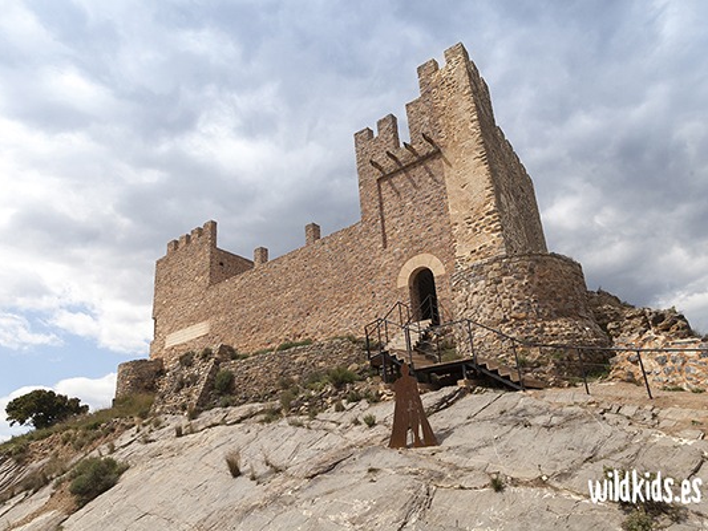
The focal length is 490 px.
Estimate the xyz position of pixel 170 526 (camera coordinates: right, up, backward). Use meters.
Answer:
(-3.31, -4.71, -8.70)

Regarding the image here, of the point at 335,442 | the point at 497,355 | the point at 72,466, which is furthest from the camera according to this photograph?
the point at 72,466

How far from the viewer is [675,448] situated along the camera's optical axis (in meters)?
6.58

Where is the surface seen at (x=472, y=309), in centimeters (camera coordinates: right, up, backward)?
(319, -120, -1322)

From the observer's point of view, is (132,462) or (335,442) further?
(132,462)

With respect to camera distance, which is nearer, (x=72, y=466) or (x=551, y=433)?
(x=551, y=433)

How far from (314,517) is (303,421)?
16.0 ft

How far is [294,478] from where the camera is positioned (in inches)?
341

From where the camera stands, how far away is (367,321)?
57.0ft

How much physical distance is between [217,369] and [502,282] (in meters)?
10.5

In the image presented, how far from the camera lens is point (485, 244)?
14832 millimetres

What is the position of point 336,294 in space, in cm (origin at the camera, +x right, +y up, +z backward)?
(-67, -110, -1879)

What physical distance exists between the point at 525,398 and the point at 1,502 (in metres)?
16.1

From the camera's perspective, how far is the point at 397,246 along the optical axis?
17291mm

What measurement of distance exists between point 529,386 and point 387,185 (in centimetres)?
1007

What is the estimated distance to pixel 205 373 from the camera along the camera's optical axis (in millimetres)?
17192

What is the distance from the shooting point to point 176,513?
9157mm

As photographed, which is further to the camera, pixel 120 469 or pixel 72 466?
pixel 72 466

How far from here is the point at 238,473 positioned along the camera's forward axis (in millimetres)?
9822

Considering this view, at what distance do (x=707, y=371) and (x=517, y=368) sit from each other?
10.9ft

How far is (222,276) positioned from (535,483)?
837 inches

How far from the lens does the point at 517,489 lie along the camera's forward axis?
20.9ft

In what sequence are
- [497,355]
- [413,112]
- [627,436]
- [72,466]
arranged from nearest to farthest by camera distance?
[627,436], [497,355], [72,466], [413,112]
